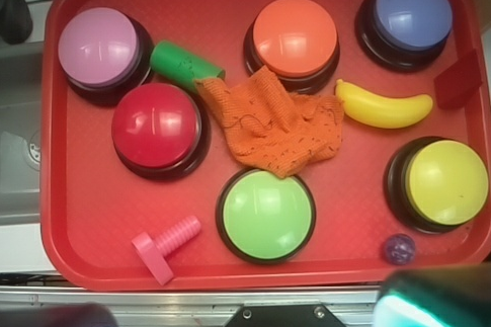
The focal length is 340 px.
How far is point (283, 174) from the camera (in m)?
0.254
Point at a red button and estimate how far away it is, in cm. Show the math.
Pixel: (157, 128)
Opposite edges: (111, 127), (200, 127)
Size in pixels = 200 − 111 = 89 px
Physical size ≈ 7.3 cm
Distance from the camera = focal length × physical size ÷ size in pixels = 340 × 7.3 ÷ 89 = 27.9 cm
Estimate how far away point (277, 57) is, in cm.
27.2
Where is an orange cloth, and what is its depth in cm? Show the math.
Pixel: (273, 126)
Opposite edges: (197, 91), (338, 151)
Size in pixels = √((338 − 197)² + (151 − 91)²) = 153 px
Physical size ≈ 12.9 cm
Distance from the camera = focal length × physical size ÷ size in pixels = 340 × 12.9 ÷ 153 = 28.7 cm
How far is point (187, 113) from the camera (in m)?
0.266
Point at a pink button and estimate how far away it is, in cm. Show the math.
Pixel: (100, 47)
Opposite edges: (64, 70), (134, 28)
Size in pixels = √((134 − 64)² + (70 − 28)²) = 82 px
Physical size ≈ 6.8 cm
Distance from the camera = focal length × physical size ÷ size in pixels = 340 × 6.8 ÷ 82 = 28.2 cm
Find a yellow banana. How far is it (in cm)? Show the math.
Pixel: (385, 107)
Opposite edges: (341, 100), (427, 115)
Size in pixels = √((427 − 341)² + (115 − 100)²) = 87 px
Physical size ≈ 7.7 cm
Distance from the camera = focal length × physical size ÷ size in pixels = 340 × 7.7 ÷ 87 = 30.1 cm
